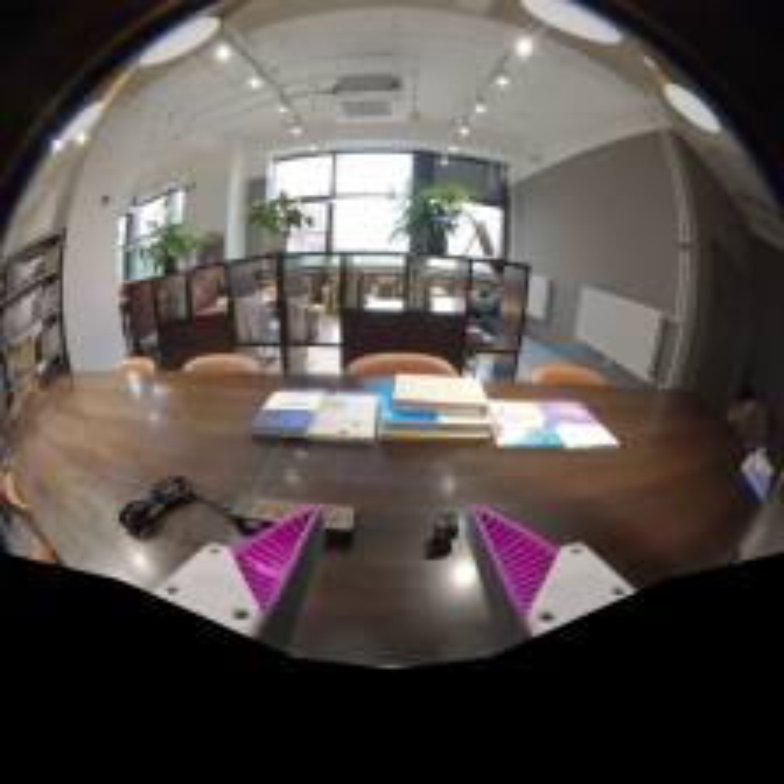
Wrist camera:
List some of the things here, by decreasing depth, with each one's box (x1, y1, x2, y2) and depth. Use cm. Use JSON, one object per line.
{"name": "white radiator", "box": [525, 276, 550, 322], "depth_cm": 477.4}
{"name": "white radiator", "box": [574, 287, 665, 382], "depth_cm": 248.9}
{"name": "green potted plant", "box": [248, 192, 315, 252], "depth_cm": 185.9}
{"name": "green potted plant", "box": [140, 220, 210, 276], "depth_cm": 167.6}
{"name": "green potted plant", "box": [388, 182, 472, 256], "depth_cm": 167.0}
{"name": "orange chair", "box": [346, 354, 458, 378], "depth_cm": 115.7}
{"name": "orange chair", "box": [532, 368, 606, 385], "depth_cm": 115.3}
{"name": "orange chair", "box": [182, 354, 262, 374], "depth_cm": 114.5}
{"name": "book", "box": [539, 399, 620, 448], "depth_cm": 79.6}
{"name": "book", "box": [490, 399, 564, 448], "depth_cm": 78.5}
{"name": "book", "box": [308, 392, 378, 444], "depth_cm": 78.1}
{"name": "book", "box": [248, 388, 329, 438], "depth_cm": 77.0}
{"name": "book", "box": [392, 374, 486, 416], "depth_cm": 76.0}
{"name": "book", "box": [382, 385, 494, 434], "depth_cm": 72.5}
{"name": "small black object", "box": [434, 514, 458, 539], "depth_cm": 42.8}

